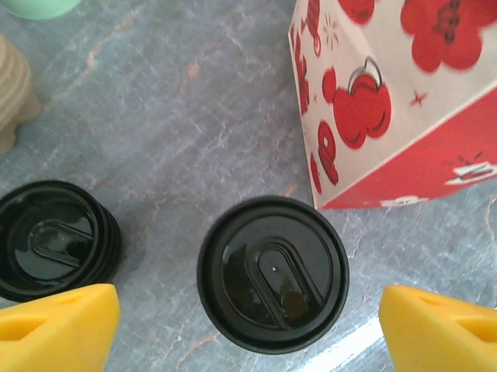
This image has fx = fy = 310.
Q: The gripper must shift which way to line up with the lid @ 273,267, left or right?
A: That's right.
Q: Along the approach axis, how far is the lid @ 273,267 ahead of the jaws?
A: The lid @ 273,267 is 6.3 cm ahead.
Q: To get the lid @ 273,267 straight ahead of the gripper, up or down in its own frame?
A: Go down.
